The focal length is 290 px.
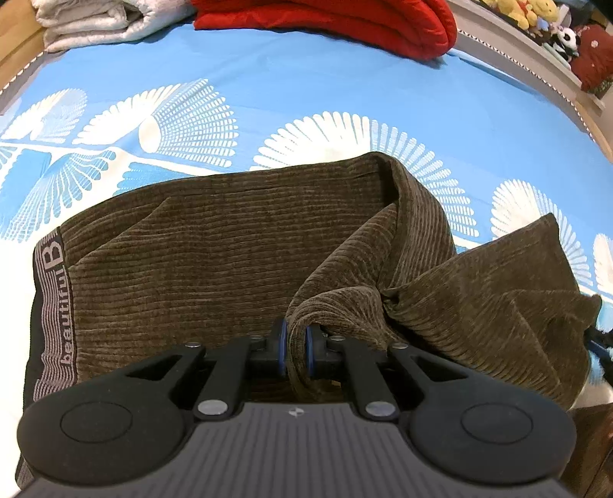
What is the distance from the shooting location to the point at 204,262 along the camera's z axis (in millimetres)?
216

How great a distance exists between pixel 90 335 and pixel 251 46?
1.744 feet

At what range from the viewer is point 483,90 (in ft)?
1.58

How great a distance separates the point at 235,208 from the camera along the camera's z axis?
23.4 centimetres

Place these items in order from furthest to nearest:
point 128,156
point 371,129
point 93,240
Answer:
1. point 371,129
2. point 128,156
3. point 93,240

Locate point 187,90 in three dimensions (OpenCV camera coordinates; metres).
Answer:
(-0.178, -0.254, 0.358)

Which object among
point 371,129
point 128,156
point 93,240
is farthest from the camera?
point 371,129

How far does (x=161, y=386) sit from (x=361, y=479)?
5.5cm

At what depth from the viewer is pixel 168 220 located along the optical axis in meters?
0.22

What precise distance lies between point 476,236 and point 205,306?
309 mm

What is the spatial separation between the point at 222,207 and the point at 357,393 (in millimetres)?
202

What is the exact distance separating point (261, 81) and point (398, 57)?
32.4cm

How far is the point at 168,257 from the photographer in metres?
0.21

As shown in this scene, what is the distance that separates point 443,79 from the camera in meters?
0.47

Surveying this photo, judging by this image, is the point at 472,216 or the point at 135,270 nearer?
the point at 135,270

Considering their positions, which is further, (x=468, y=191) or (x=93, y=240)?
(x=468, y=191)

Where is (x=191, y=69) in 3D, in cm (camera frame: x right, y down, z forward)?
(-19.2, -32.0, 38.5)

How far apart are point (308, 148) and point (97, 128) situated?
0.32 meters

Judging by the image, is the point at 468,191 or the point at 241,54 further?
the point at 241,54

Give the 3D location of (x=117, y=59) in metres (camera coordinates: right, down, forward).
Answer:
(-0.402, -0.424, 0.404)

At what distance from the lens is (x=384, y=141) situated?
34.9 centimetres

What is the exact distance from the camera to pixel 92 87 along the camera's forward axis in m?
0.36

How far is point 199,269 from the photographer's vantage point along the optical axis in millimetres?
213
